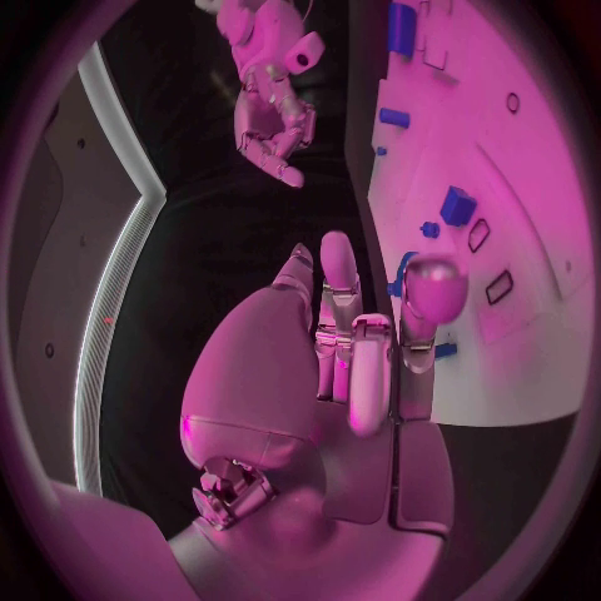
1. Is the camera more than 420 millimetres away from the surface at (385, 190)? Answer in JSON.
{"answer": false}
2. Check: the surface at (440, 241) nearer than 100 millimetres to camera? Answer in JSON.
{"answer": false}
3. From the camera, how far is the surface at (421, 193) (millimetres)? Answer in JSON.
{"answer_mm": 155}
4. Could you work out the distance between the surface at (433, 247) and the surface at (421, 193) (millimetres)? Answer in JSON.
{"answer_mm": 54}
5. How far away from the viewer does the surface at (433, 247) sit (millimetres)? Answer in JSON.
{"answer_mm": 149}
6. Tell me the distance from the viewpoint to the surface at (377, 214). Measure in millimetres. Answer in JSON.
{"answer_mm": 284}
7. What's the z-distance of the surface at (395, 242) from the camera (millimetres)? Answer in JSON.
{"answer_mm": 236}
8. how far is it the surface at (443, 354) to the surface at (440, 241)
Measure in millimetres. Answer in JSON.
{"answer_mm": 91}
